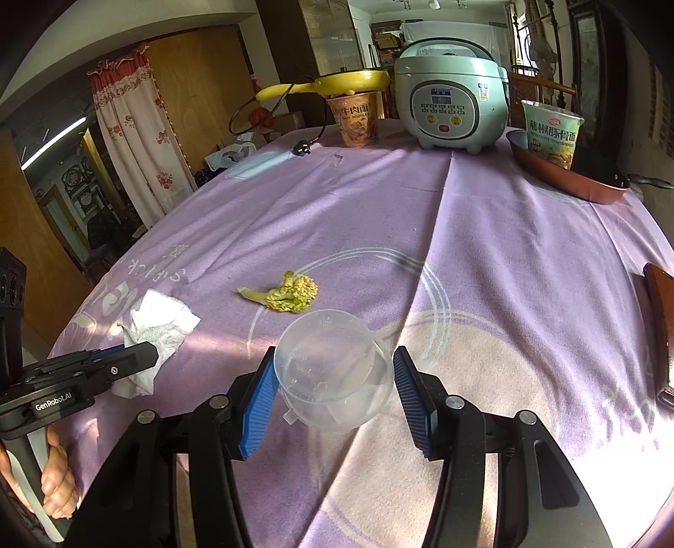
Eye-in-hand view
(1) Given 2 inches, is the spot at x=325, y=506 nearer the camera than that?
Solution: Nope
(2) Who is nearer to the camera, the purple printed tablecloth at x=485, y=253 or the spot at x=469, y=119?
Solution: That would be the purple printed tablecloth at x=485, y=253.
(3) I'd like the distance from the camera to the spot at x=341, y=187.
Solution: Approximately 13.0 inches.
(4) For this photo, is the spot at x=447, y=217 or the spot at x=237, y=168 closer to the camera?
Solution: It's the spot at x=447, y=217.
